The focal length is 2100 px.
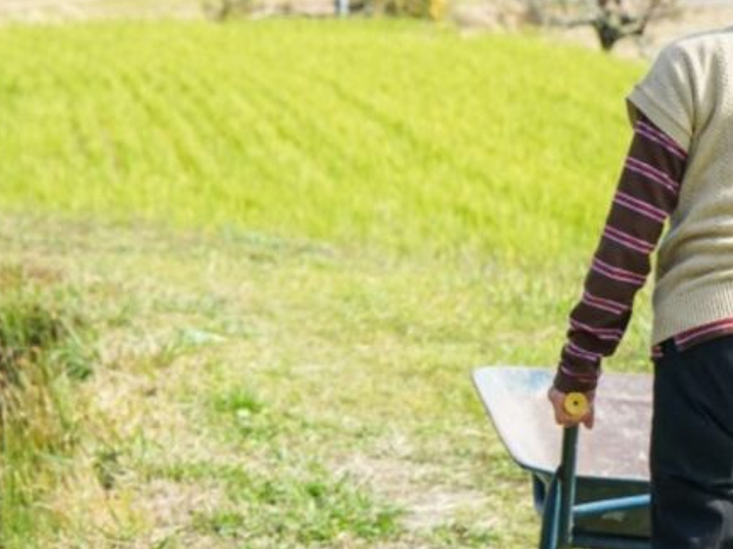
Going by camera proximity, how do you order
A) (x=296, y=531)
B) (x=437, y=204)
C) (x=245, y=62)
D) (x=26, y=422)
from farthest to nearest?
(x=245, y=62) → (x=437, y=204) → (x=26, y=422) → (x=296, y=531)

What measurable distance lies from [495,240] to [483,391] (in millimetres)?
6910

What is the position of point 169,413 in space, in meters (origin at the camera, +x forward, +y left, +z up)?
(6.26, 0.59, -0.41)

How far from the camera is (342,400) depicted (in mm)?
6473

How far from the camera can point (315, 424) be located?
6.13m

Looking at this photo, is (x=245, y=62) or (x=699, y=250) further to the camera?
(x=245, y=62)

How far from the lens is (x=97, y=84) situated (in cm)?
1826

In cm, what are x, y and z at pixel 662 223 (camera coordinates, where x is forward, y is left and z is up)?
(346, -49, 8)

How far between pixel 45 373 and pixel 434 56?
540 inches

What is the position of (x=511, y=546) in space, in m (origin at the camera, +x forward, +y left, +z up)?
(5.14, -0.35, -0.66)

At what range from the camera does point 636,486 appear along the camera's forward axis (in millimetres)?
4060

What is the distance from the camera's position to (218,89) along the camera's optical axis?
1784 cm

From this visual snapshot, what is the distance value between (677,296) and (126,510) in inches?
86.7

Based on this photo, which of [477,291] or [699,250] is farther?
[477,291]

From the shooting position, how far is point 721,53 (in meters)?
3.45

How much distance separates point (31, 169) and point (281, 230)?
9.19 feet

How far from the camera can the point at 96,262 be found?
9.06m

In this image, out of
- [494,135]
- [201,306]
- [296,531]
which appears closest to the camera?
[296,531]

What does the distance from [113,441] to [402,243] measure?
5169 millimetres

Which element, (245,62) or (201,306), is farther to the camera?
(245,62)

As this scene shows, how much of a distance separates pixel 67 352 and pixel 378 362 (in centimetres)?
104

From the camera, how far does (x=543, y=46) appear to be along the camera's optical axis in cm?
2187

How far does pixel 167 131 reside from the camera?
15480 millimetres
